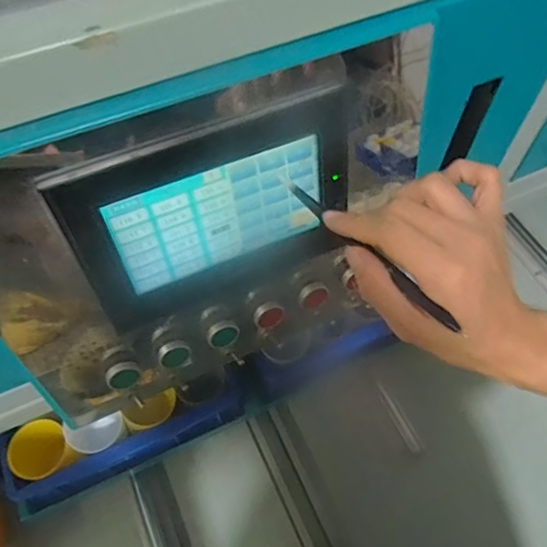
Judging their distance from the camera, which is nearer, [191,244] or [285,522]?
[191,244]

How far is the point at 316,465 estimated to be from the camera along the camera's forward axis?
0.710m

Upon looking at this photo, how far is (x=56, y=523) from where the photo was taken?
26.41 inches

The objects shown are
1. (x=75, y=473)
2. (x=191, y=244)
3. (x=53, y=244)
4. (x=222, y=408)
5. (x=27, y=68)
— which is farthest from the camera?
(x=222, y=408)

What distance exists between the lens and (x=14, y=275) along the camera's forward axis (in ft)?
1.104

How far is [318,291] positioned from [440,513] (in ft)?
1.278

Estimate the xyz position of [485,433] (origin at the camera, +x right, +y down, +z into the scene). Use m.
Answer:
(0.301, 0.228, 0.729)

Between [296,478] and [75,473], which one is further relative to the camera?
[296,478]

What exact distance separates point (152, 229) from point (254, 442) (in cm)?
44.9

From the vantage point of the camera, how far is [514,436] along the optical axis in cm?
73.7

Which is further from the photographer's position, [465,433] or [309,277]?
[465,433]

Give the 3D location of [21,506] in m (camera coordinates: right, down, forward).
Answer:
(-0.296, 0.274, 0.602)

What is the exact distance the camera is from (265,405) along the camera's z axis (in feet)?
2.257

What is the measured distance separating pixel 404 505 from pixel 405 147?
1.571 feet

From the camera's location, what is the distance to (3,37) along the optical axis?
0.889 ft

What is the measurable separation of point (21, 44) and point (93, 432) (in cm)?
52.1

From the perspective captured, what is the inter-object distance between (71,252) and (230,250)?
0.380 feet

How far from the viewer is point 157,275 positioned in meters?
0.381

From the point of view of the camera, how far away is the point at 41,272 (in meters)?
0.341

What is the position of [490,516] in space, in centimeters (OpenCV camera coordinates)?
(28.4, 31.8, 67.2)

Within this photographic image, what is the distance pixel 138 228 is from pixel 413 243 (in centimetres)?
18.1

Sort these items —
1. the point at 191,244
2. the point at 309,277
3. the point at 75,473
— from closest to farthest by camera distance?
the point at 191,244 < the point at 309,277 < the point at 75,473

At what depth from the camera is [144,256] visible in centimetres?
36.3
